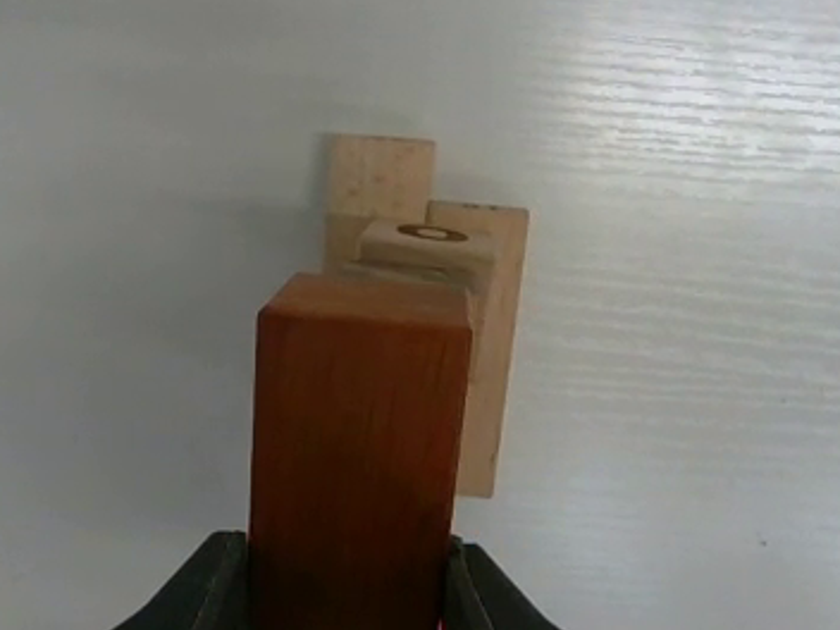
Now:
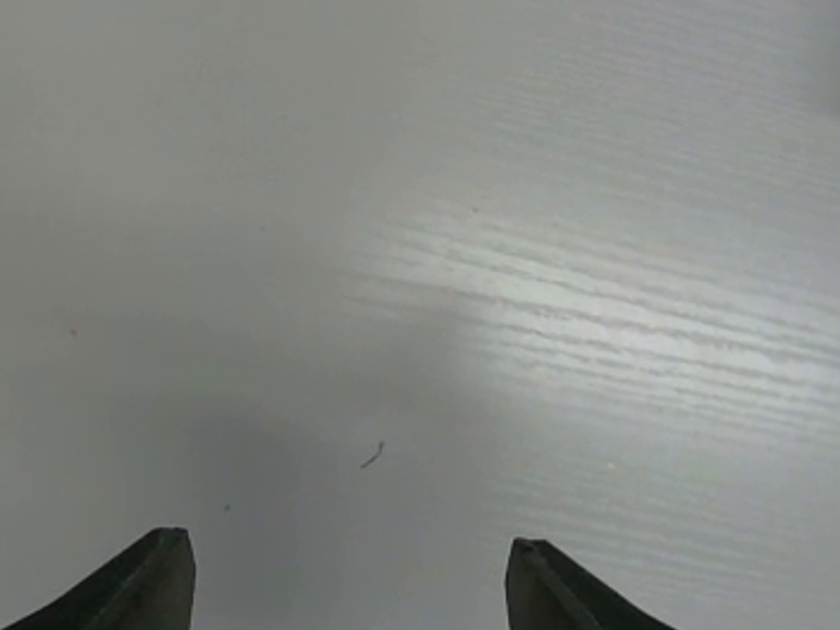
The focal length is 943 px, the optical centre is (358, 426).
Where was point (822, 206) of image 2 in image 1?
out of view
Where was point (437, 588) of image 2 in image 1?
out of view
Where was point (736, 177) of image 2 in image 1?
out of view
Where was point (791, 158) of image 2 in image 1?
out of view
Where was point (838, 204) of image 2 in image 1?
out of view
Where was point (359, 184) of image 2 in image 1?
out of view
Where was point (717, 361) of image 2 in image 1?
out of view
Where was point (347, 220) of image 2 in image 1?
out of view
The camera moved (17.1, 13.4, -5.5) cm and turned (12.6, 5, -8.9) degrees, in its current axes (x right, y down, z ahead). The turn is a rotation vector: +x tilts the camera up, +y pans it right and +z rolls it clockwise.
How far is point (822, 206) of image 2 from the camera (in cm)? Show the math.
In image 1: out of view, so can't triangulate
Depth by eye ≈ 28.2 cm
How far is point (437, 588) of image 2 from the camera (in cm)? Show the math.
In image 1: out of view, so can't triangulate
Depth by eye ≈ 30.3 cm
